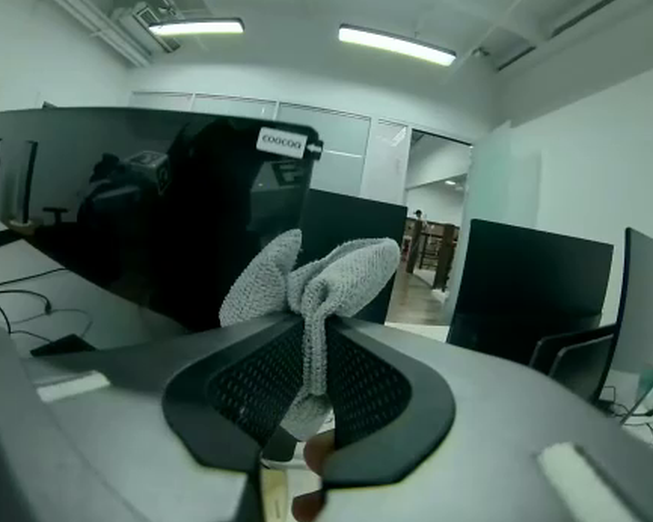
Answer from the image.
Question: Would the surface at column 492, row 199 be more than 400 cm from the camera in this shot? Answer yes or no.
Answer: no

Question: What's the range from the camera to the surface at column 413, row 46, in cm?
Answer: 139.2 cm

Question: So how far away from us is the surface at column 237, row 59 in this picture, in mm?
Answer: 2041 mm

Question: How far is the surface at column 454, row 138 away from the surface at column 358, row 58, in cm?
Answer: 160.8 cm

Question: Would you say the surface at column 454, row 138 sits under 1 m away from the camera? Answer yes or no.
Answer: no

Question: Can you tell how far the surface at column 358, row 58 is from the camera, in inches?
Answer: 81.8 in

